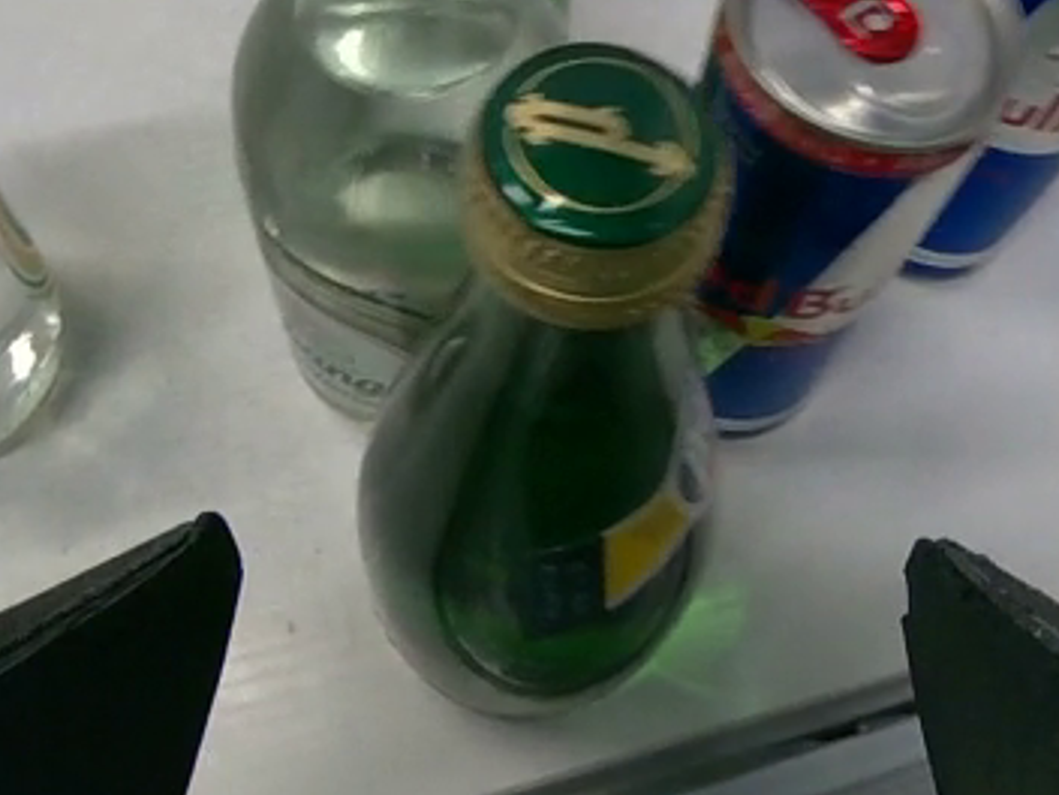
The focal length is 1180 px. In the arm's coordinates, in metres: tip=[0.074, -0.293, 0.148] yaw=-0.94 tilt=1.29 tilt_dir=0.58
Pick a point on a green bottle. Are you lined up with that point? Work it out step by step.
Green bottle: at (534, 504)
Going straight down, the gripper lands at: (528, 640)
Gap right in the image ≈ -0.003 m
Gap up in the image ≈ 0.012 m
Image right, in the arm's axes = (cos(yaw), sin(yaw)) = (cos(-0.94), sin(-0.94)) = (0.590, -0.808)
Image up, in the arm's axes = (-sin(yaw), cos(yaw)) = (0.808, 0.590)
Move = gap right × image right + gap up × image up = -0.003 × (0.590, -0.808) + 0.012 × (0.808, 0.590) = (0.008, 0.010) m
New position = tip + move = (0.074, -0.293) + (0.008, 0.010) = (0.082, -0.283) m
Length of the move = √(0.008² + 0.010²) = 0.013 m
Lined up (within 0.02 m)? 0.013 < 0.02, so yes
